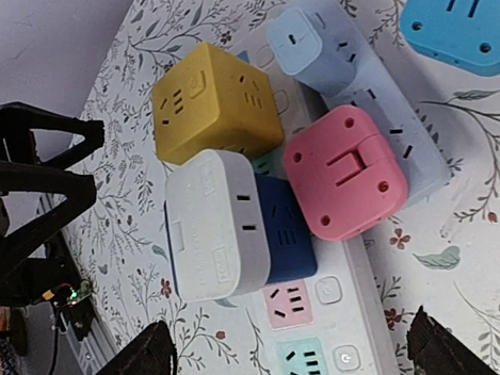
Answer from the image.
Starting your eye at the yellow cube @ (x=212, y=101) in the image and moving it to the pink plug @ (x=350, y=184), does your gaze move right or left?
right
From the camera's view, which side of the pink plug should I push, left or right, to slide it away from the yellow cube @ (x=212, y=101)?
left
